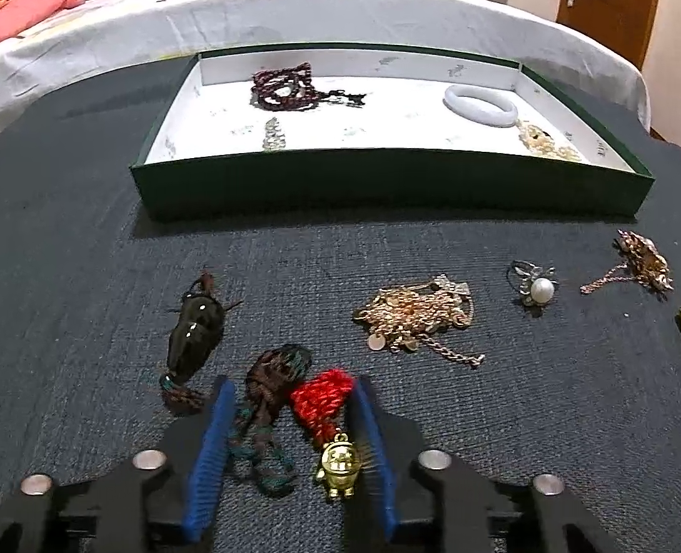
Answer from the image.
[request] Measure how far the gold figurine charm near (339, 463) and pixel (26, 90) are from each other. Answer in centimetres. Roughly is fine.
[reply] 71 centimetres
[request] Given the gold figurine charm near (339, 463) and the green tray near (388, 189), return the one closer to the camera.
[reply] the gold figurine charm
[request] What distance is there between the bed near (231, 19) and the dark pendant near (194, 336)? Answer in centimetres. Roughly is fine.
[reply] 50 centimetres
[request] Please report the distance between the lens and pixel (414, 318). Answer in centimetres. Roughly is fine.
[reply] 14 centimetres
